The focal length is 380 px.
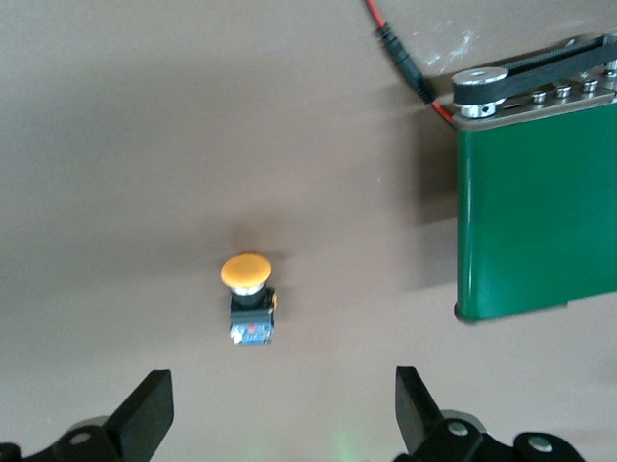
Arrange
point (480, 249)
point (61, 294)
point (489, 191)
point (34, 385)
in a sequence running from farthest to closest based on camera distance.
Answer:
1. point (34, 385)
2. point (61, 294)
3. point (480, 249)
4. point (489, 191)

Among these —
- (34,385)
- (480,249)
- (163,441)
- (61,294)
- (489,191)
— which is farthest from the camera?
(163,441)

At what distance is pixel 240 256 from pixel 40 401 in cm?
27.6

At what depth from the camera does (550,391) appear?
18.03 inches

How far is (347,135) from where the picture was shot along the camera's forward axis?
0.272 meters

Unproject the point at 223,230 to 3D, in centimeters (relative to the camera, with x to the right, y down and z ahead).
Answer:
(-6.8, -0.1, 30.3)

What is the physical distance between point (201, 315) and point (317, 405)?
183mm

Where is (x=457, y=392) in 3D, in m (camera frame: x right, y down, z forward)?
(0.175, 0.190, 0.441)

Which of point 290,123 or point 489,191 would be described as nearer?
point 489,191

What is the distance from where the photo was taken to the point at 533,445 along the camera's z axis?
94 millimetres

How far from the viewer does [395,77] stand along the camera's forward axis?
0.834 ft

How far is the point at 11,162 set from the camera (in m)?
0.260

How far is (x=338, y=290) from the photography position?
345 mm

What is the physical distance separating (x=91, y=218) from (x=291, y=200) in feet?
0.501

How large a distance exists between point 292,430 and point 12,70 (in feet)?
1.420

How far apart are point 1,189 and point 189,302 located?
0.161 meters

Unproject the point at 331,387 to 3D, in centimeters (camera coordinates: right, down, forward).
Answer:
(2.6, 17.2, 41.4)

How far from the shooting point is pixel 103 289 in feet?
1.051

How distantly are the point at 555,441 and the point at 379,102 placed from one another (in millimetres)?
220

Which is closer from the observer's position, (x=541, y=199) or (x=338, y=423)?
(x=541, y=199)

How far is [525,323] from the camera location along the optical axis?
39.1cm

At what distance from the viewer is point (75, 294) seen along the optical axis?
1.049 feet
